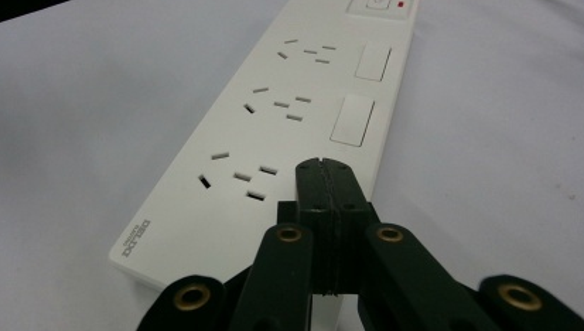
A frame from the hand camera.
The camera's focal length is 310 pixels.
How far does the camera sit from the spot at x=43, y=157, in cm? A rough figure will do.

Roughly 18 centimeters from the viewpoint.

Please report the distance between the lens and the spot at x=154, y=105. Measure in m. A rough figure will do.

Close to 0.19 meters.

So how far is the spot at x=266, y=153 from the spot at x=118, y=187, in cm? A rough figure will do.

approx 9 centimeters

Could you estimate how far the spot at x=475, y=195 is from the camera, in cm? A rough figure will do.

I'd estimate 14 centimeters.

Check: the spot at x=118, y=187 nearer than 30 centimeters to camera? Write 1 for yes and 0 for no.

1

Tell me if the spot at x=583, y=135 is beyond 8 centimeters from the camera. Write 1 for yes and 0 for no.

1

